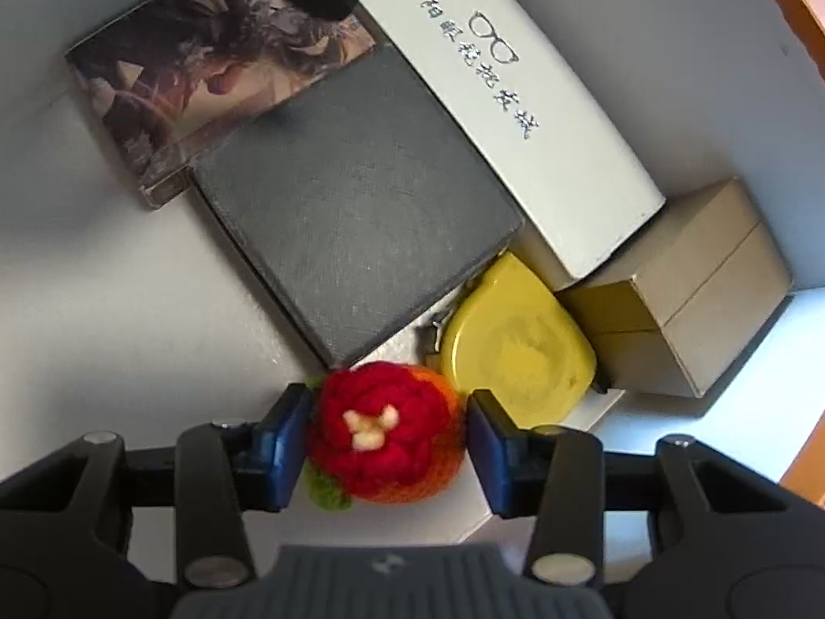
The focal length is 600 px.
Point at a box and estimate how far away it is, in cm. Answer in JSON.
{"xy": [675, 307], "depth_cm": 16.3}
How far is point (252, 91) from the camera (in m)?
0.178
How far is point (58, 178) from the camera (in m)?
0.178
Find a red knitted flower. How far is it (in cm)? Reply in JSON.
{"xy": [377, 421], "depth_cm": 13.3}
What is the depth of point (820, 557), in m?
0.049
